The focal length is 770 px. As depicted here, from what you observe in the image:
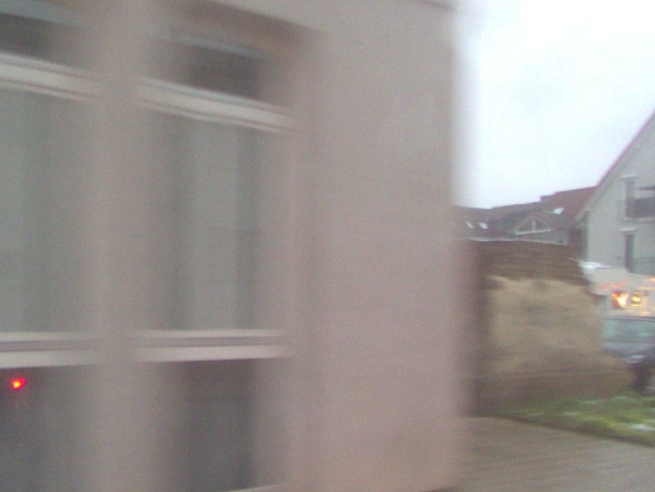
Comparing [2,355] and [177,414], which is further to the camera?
[177,414]

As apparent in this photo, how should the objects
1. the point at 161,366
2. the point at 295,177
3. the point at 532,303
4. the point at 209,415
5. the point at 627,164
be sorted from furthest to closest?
the point at 627,164
the point at 532,303
the point at 295,177
the point at 209,415
the point at 161,366

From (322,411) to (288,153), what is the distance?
145 centimetres

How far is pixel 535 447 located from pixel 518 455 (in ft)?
1.88

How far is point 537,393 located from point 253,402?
765cm

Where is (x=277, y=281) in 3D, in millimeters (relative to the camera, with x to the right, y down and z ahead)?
(-303, 199, 4536)

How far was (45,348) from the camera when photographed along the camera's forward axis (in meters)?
3.53

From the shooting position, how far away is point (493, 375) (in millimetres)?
11071

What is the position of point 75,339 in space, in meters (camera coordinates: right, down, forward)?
(-1.24, 0.44, 3.63)

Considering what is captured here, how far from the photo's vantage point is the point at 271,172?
454cm

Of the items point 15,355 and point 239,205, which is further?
point 239,205

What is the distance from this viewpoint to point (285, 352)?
14.7 feet

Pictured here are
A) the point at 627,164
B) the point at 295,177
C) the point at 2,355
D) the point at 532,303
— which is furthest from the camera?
the point at 627,164

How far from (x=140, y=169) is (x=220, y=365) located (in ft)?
4.16

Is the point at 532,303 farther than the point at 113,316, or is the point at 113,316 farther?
the point at 532,303

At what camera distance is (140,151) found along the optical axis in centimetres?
369

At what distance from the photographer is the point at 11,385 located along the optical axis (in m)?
3.62

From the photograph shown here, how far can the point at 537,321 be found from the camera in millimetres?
11599

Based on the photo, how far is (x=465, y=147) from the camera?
17.4 feet

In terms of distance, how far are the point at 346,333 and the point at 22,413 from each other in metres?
1.90

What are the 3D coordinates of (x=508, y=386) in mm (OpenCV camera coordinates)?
(2476, 1906, 11138)

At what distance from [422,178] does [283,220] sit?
3.29ft

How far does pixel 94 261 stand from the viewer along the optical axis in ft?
12.1
